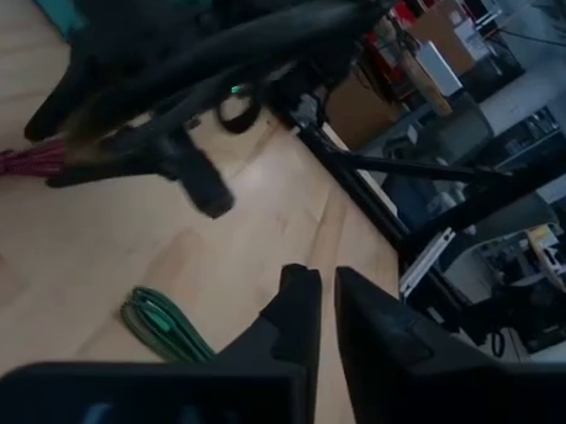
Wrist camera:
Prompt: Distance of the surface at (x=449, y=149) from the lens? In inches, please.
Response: 112.5 inches

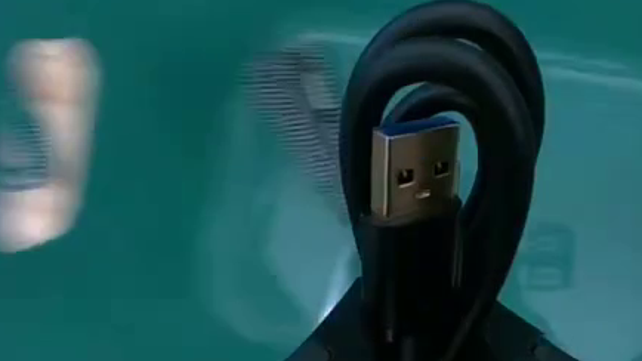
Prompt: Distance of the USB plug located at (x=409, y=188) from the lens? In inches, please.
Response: 3.1 inches

